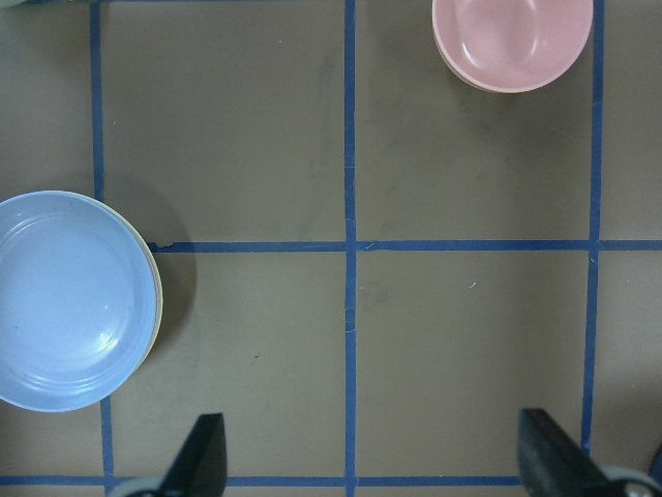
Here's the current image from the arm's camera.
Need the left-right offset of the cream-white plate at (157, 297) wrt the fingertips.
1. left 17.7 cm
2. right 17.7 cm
1
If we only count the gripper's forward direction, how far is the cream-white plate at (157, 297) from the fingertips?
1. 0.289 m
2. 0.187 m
1
